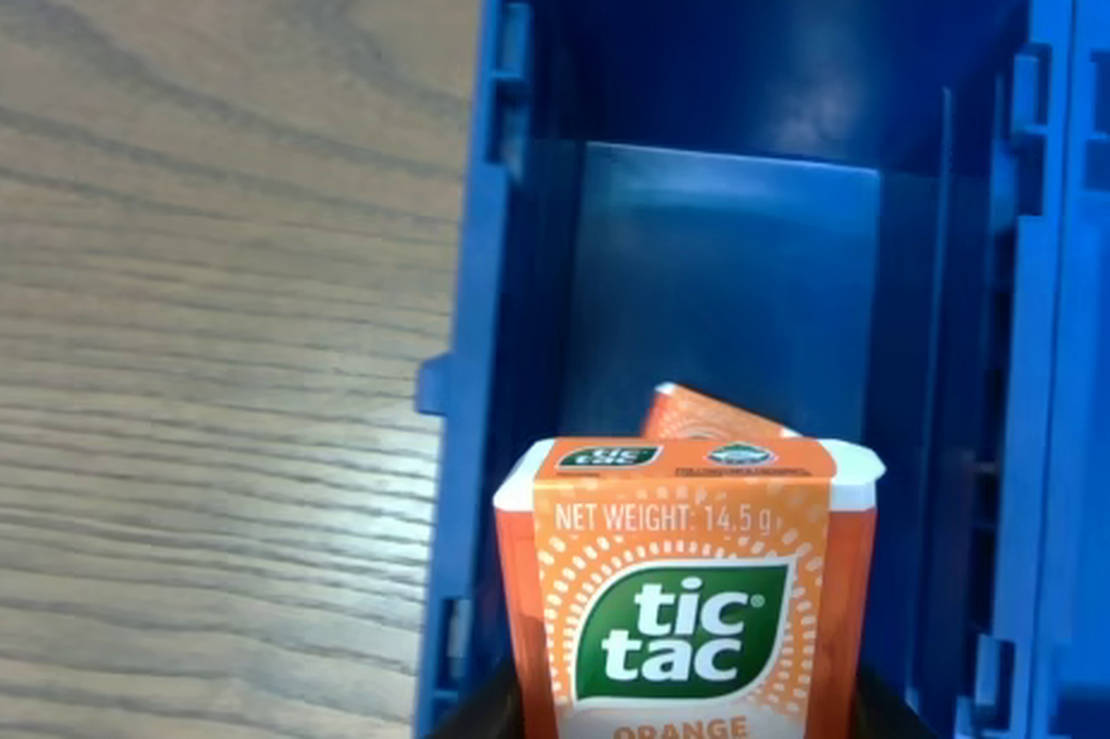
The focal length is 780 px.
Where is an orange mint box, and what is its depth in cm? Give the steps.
Location: (684, 541)
Endpoints: (514, 643), (857, 643)
Size in the image = 857 - 514 = 343 px
Real size ≈ 3.4 cm
Distance from the camera = focal length × real size / size in the image = 780 × 3.4 / 343 = 7.7 cm
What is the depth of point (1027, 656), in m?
0.126
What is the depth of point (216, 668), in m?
0.205
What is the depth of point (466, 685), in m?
0.129
